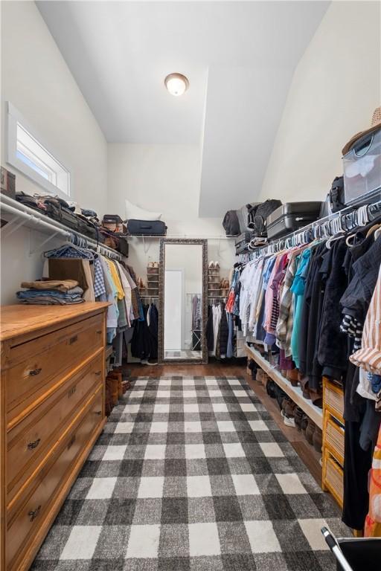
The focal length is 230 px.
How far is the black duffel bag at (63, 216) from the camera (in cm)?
167.5
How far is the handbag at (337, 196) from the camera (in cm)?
138.2
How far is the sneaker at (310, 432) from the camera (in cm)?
164.4
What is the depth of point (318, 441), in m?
1.569
